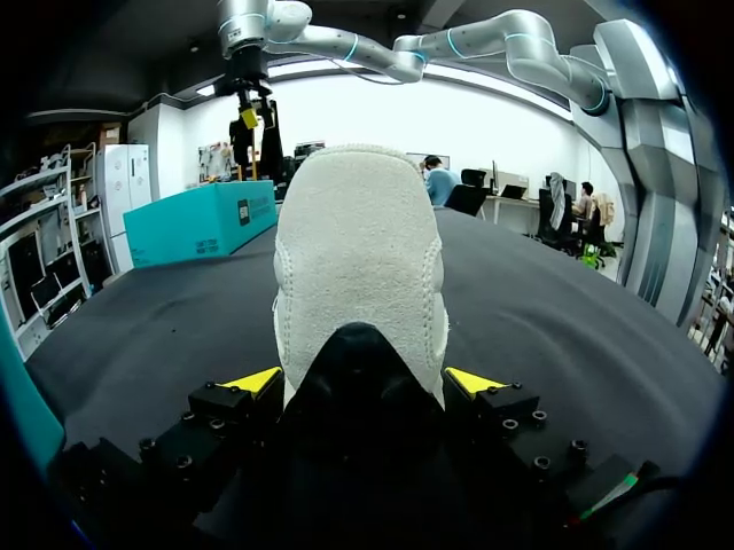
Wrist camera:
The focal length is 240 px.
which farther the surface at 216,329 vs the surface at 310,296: the surface at 216,329
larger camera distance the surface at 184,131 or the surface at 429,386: the surface at 184,131
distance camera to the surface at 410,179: 79 millimetres
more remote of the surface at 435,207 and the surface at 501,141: the surface at 501,141
